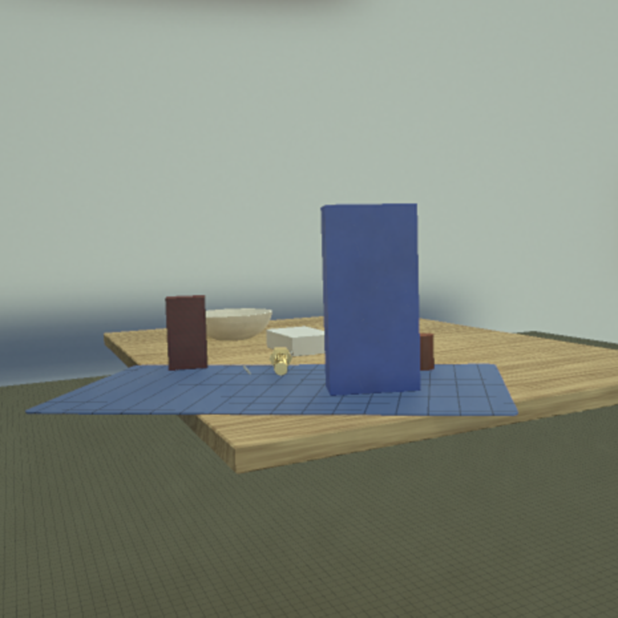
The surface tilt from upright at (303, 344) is 0°.
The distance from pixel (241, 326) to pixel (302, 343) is 22 centimeters.
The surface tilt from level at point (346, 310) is 90°.
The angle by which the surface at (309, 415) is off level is 3°.
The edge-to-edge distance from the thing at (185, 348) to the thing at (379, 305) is 25 centimeters.
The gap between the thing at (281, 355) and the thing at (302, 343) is 10 centimeters.
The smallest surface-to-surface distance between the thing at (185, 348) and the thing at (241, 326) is 24 centimeters.
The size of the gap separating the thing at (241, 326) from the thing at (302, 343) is 8 centimeters.
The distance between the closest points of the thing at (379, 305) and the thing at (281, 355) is 8 centimeters.
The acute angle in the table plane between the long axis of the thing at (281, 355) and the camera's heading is 2°.
